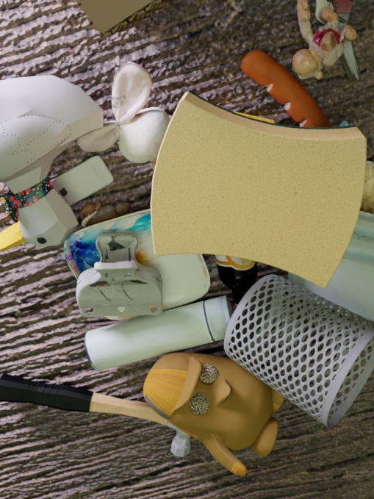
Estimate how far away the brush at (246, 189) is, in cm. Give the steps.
Opposite edges: (155, 168), (360, 211)
Physical size parallel to the image plane ~ 26.0 cm
Apparent size = sqrt((360 - 155)**2 + (211 - 168)**2) = 209 px
Focal length ~ 670 px
Depth = focal length * physical size / apparent size = 670 * 26.0 / 209 = 83.3 cm
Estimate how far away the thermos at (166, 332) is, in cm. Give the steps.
Opposite edges: (86, 352), (230, 314)
Physical size parallel to the image plane ~ 22.9 cm
Apparent size = sqrt((230 - 86)**2 + (352 - 314)**2) = 149 px
Depth = focal length * physical size / apparent size = 670 * 22.9 / 149 = 103.0 cm
